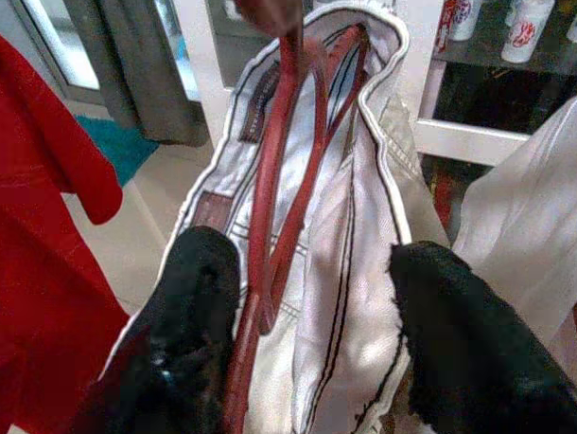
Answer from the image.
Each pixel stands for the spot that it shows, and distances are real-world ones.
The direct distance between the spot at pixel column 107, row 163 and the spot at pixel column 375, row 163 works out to 44.1 cm.
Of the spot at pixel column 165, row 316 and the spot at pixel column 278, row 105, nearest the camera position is the spot at pixel column 165, row 316.
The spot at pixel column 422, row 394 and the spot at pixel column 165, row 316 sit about 5.4 cm from each other.
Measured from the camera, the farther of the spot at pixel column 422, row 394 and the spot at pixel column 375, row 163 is the spot at pixel column 375, row 163.
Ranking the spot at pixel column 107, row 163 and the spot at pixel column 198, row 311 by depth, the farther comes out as the spot at pixel column 107, row 163.
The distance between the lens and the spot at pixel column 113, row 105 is 119.0 cm.
